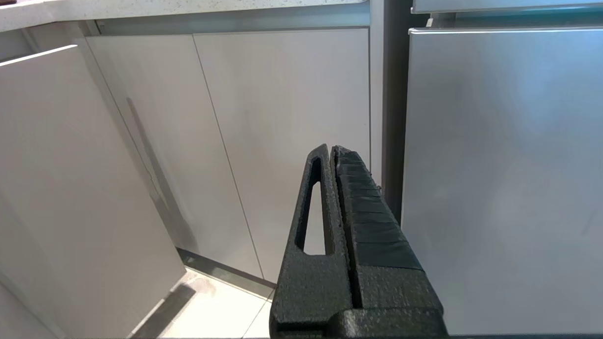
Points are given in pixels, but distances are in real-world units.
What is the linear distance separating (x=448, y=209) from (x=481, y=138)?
107mm

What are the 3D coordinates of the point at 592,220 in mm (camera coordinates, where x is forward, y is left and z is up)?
(311, -294, -51)

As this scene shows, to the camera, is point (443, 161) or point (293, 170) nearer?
point (443, 161)

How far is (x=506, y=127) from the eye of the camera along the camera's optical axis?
30.0 centimetres

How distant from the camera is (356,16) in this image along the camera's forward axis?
393mm

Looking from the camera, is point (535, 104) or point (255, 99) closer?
point (535, 104)

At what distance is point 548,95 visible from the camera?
268 mm

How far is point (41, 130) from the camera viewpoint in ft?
2.033

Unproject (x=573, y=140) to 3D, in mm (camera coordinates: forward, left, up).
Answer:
(279, -247, 26)

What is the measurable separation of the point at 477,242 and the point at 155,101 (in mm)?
650

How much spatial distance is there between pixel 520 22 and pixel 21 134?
2.593 ft

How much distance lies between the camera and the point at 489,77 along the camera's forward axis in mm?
282

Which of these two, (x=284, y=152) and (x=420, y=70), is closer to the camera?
(x=420, y=70)

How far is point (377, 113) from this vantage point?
45.5 cm

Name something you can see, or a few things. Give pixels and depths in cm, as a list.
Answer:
- cabinet doors (287,137): 55.6 cm

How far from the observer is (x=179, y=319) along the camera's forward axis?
3.124 ft

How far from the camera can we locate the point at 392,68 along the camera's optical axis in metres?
0.423

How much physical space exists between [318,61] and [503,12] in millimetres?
239
